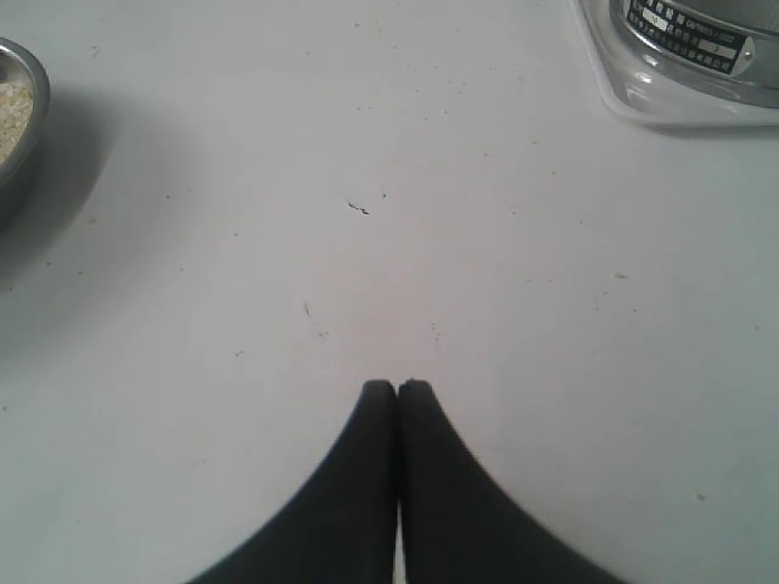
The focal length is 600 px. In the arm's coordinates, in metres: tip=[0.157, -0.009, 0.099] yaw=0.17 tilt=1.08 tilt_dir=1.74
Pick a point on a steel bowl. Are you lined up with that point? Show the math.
Steel bowl: at (20, 67)
Going straight down, the gripper lands at: (390, 572)
Offset right in the image ≈ -0.219 m
Offset up in the image ≈ 0.268 m
Image right, in the arm's axes = (cos(yaw), sin(yaw)) = (cos(0.17), sin(0.17)) = (0.986, 0.169)
Image up, in the arm's axes = (-sin(yaw), cos(yaw)) = (-0.169, 0.986)
Move = offset right × image right + offset up × image up = -0.219 × (0.986, 0.169) + 0.268 × (-0.169, 0.986) = (-0.261, 0.227) m
Goal = tip + move = (0.157, -0.009) + (-0.261, 0.227) = (-0.104, 0.218) m
Distance to move = √((-0.261)² + 0.227²) = 0.346 m
Lined up (within 0.02 m)? 0.346 ≥ 0.02, so no
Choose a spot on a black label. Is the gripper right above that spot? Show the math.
Black label: at (712, 48)
Going straight down, the gripper lands at: (390, 572)
Offset right in the image ≈ 0.184 m
Offset up in the image ≈ 0.266 m
Image right, in the arm's axes = (cos(yaw), sin(yaw)) = (cos(0.17), sin(0.17)) = (0.986, 0.169)
Image up, in the arm's axes = (-sin(yaw), cos(yaw)) = (-0.169, 0.986)
Move = offset right × image right + offset up × image up = 0.184 × (0.986, 0.169) + 0.266 × (-0.169, 0.986) = (0.136, 0.293) m
Goal = tip + move = (0.157, -0.009) + (0.136, 0.293) = (0.293, 0.284) m
Distance to move = √(0.136² + 0.293²) = 0.323 m
Lined up (within 0.02 m)? 0.323 ≥ 0.02, so no
